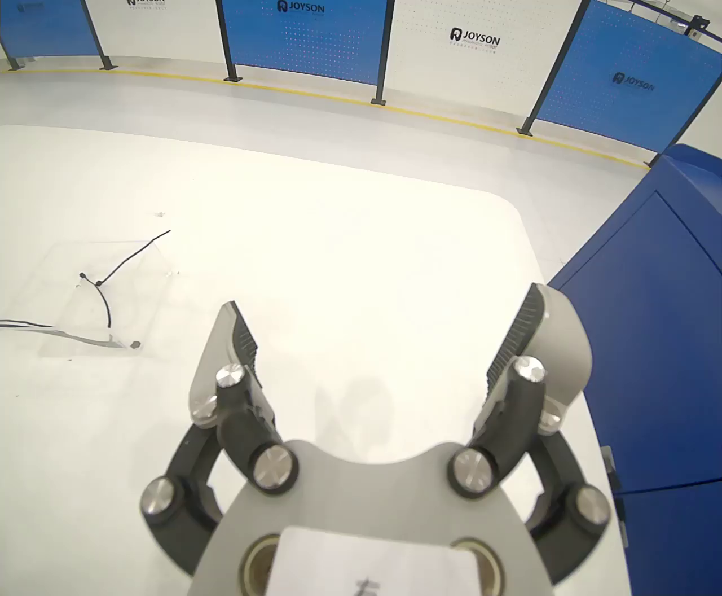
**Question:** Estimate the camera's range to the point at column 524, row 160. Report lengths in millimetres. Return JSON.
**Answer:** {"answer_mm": 2214}

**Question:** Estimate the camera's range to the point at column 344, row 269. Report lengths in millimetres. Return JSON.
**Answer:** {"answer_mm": 284}

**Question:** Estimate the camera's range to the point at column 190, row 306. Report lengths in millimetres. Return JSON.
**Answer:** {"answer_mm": 233}

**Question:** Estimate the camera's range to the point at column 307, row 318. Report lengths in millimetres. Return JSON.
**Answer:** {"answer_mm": 242}

